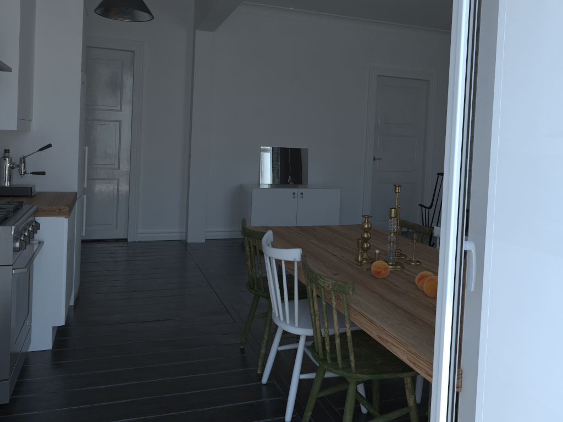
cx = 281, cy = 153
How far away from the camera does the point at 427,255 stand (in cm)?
281

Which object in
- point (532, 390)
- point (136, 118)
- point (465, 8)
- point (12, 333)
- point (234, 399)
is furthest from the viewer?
point (532, 390)

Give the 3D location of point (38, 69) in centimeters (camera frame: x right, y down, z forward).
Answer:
(-180, -62, 358)

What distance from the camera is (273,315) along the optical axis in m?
2.50

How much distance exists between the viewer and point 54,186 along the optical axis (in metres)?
3.65

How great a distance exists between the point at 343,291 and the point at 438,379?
66 centimetres

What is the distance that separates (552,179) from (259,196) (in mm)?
12310

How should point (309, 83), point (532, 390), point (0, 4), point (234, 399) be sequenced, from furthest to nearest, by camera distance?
point (532, 390), point (309, 83), point (0, 4), point (234, 399)

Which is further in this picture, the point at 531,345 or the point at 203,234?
the point at 531,345

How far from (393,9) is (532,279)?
37.7 ft

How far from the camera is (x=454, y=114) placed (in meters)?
1.17

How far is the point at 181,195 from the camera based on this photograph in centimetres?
621

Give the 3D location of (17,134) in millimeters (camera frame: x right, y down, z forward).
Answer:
(-1932, -139, 3549)

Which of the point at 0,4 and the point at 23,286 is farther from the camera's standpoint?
the point at 0,4

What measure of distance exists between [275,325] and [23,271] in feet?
6.00

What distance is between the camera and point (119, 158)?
19.7 ft

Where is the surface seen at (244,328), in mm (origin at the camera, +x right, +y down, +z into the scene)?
(-262, 1238, 3412)

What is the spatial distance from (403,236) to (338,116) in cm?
203

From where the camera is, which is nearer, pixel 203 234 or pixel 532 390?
pixel 203 234

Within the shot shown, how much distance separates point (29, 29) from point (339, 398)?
3.03 meters

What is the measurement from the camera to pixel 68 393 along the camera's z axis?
2.48 metres

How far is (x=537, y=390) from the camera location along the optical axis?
13.3 meters

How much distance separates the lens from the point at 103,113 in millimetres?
5902
